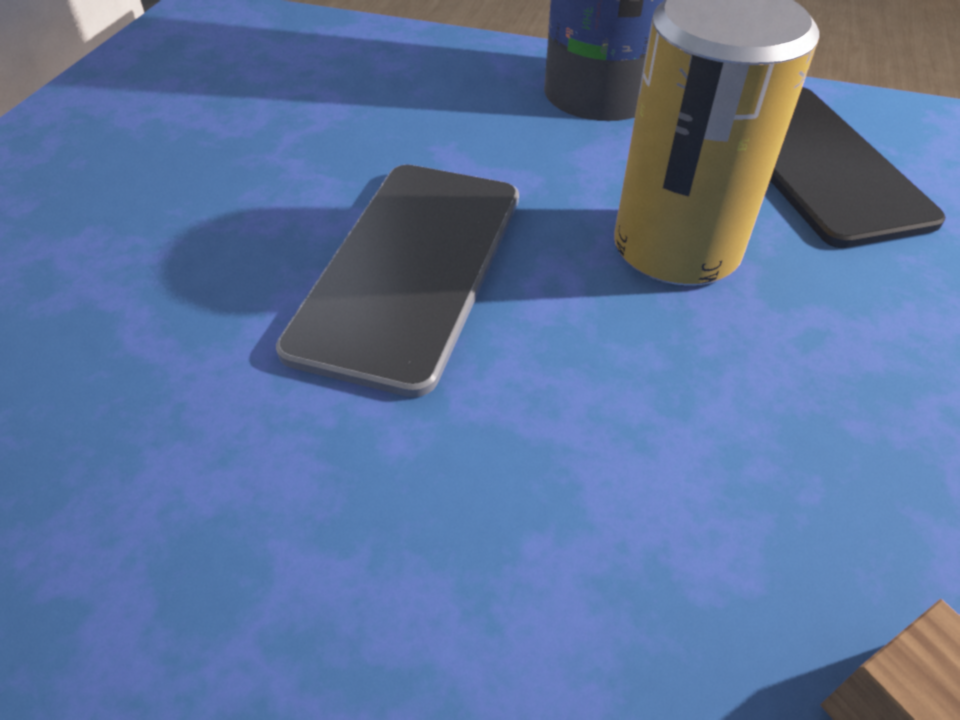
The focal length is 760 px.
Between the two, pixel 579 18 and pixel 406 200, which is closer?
pixel 406 200

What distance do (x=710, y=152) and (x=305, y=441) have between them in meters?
0.207

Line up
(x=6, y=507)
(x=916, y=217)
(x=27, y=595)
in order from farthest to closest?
(x=916, y=217)
(x=6, y=507)
(x=27, y=595)

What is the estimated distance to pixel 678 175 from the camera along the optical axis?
12.94 inches

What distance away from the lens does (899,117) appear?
19.05 inches

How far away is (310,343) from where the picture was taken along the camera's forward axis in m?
0.337

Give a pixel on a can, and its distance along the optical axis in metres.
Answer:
[708, 132], 0.310 metres

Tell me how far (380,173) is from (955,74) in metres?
2.196

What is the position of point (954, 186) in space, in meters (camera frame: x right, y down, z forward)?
(0.273, -0.100, 0.434)

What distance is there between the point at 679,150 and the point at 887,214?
0.513 ft

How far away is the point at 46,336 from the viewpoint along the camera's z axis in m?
0.350

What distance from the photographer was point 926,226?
1.309 ft

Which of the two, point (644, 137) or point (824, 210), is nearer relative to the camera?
point (644, 137)

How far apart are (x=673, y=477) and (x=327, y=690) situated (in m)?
0.151

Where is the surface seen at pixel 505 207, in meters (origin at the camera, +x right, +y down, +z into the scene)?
(0.014, -0.082, 0.405)

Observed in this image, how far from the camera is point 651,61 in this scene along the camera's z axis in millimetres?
314

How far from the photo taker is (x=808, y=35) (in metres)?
0.294

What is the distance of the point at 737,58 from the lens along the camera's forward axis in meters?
0.286
